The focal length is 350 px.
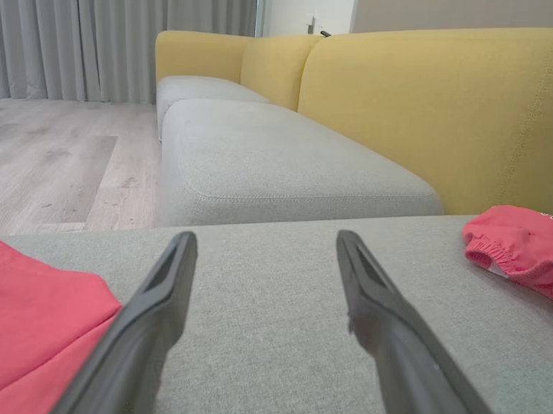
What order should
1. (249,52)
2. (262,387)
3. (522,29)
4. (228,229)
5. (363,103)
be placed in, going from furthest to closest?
(249,52), (363,103), (522,29), (228,229), (262,387)

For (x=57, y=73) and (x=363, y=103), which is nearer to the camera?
(x=363, y=103)

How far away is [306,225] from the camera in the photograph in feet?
1.407

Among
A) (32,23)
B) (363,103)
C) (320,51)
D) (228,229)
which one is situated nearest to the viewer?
(228,229)

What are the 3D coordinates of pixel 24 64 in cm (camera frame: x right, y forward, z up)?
(-214.0, 288.7, 121.9)

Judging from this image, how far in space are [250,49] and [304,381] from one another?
8.169 ft

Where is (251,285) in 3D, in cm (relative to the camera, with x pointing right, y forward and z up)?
(-2.1, 29.7, -6.7)

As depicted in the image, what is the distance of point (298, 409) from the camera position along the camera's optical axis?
19.6cm

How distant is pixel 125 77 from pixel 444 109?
3092 millimetres

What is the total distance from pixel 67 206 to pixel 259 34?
2.703 metres

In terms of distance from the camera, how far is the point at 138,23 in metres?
3.055

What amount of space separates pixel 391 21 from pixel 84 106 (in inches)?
99.48

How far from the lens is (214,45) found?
2.600 meters

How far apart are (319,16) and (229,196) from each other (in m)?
1.884

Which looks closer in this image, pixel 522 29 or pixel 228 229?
pixel 228 229

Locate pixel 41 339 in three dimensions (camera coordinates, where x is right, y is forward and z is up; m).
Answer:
(-0.118, 0.168, -0.067)

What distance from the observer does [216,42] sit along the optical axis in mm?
2604

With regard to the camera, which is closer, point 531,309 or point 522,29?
point 531,309

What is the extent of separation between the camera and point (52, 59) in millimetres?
2940

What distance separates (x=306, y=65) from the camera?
1578 millimetres

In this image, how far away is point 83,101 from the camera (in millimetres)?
3113

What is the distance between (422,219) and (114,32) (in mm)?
3371

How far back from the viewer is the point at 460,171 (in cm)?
78.3
